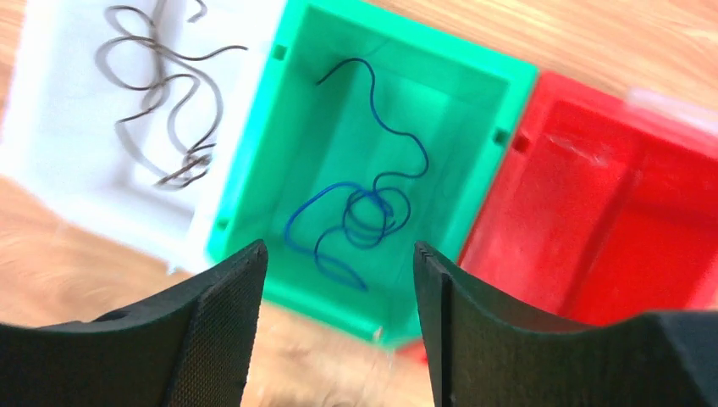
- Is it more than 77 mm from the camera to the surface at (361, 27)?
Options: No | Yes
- Yes
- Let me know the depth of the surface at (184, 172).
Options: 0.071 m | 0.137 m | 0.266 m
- 0.266 m
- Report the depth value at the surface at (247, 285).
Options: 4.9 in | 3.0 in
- 4.9 in
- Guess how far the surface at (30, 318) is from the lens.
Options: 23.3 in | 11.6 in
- 11.6 in
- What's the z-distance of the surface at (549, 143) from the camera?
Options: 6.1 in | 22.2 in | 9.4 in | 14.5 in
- 9.4 in
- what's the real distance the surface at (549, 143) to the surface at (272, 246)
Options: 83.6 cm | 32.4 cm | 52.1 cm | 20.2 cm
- 20.2 cm
